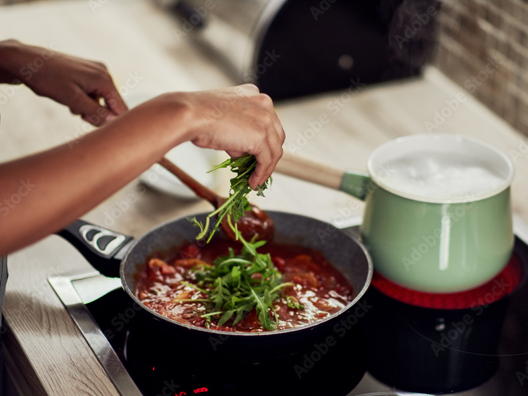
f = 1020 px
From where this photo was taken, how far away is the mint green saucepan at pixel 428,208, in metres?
Roughly 1.107 m.
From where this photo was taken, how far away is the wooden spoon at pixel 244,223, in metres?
Roughly 1.198 m.
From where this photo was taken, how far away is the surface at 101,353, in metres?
Roughly 1.093 m.
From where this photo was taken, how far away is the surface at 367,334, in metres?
Roughly 1.133 m.
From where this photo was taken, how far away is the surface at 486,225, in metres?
Roughly 1.121 m.
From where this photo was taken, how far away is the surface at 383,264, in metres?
Roughly 1.171 m.
